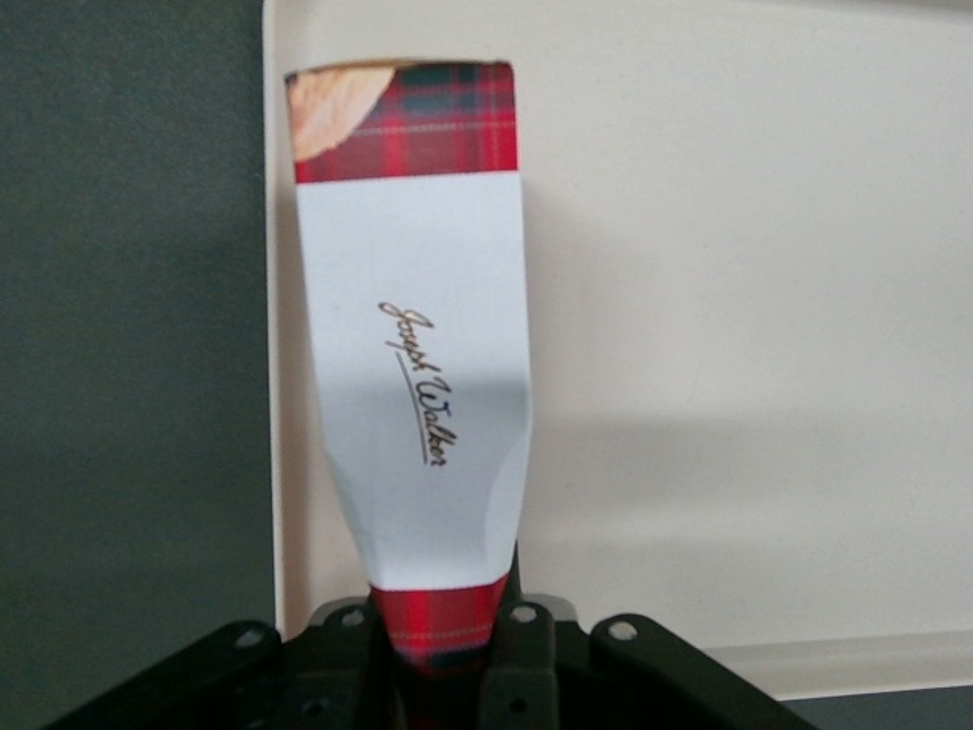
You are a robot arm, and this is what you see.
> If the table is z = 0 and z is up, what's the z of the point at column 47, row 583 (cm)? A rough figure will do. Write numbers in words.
Zero centimetres.
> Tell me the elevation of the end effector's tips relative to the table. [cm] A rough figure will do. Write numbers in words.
Five centimetres.
